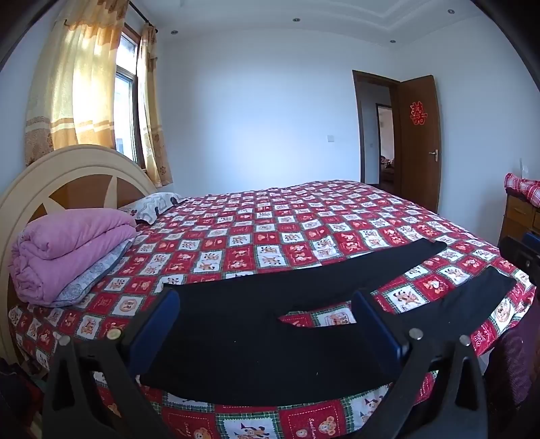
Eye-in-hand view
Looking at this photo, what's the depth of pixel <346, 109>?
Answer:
Depth: 221 cm.
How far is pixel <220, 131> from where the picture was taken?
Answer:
Somewhere near 222 cm.
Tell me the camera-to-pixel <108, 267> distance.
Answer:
Around 56 cm.
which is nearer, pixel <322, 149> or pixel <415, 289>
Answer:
The nearer one is pixel <415, 289>.
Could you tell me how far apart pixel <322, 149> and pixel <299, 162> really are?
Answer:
Just about 36 cm.
